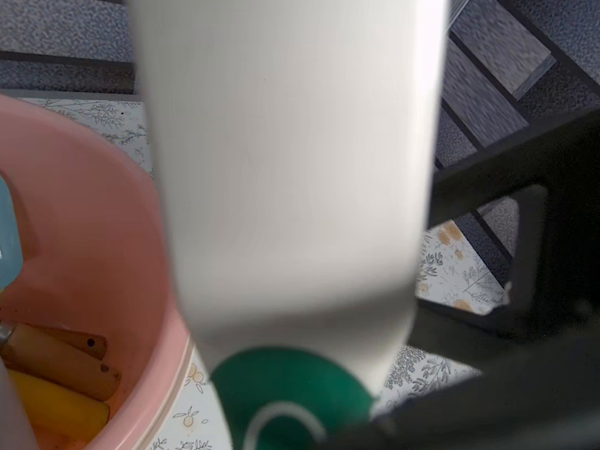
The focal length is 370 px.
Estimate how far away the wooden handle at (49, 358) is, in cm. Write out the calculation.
True size ≈ 7.4 cm
Endpoints: (8, 338), (114, 390)
Size in pixels = √((114 - 8)² + (390 - 338)²) = 118 px
Distance = focal length · true size / size in pixels = 370 · 7.4 / 118 = 23.2 cm
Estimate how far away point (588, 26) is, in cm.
58.0
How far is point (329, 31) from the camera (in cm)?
4.3
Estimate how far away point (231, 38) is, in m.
0.044
